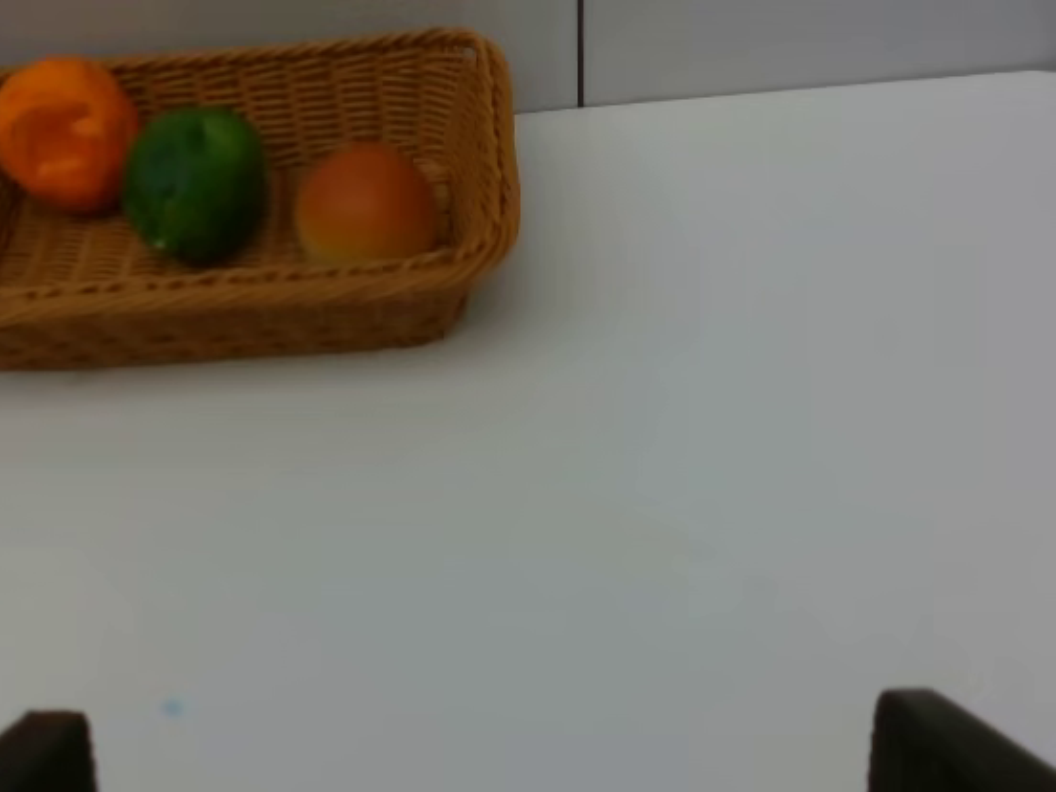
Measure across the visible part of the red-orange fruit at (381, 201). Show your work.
True size: about 6.7 cm
Opposite edges: (295, 201), (439, 201)
Size in pixels = 439 - 295 = 144 px
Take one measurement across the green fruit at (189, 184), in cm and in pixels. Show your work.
True size: about 6.7 cm
Opposite edges: (124, 176), (266, 194)
Size in pixels = sqrt((266 - 124)^2 + (194 - 176)^2) = 143 px
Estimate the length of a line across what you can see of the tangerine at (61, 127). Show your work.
True size: about 6.9 cm
Opposite edges: (39, 197), (83, 62)
Size in pixels = sqrt((83 - 39)^2 + (197 - 62)^2) = 142 px
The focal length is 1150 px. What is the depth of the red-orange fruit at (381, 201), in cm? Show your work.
Distance = focal length * true size / size in pixels = 1150 * 6.7 / 144 = 53.5 cm
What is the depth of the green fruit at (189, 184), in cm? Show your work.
Distance = focal length * true size / size in pixels = 1150 * 6.7 / 143 = 53.9 cm
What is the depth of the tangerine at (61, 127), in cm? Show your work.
Distance = focal length * true size / size in pixels = 1150 * 6.9 / 142 = 55.9 cm
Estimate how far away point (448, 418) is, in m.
0.505
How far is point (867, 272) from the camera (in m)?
0.534
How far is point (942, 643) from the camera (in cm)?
40.9
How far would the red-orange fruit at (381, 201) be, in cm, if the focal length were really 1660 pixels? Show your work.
Distance = focal length * true size / size in pixels = 1660 * 6.7 / 144 = 77.2 cm
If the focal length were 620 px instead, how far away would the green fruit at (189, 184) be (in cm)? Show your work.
Distance = focal length * true size / size in pixels = 620 * 6.7 / 143 = 29.0 cm
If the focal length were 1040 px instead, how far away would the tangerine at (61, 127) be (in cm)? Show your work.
Distance = focal length * true size / size in pixels = 1040 * 6.9 / 142 = 50.5 cm
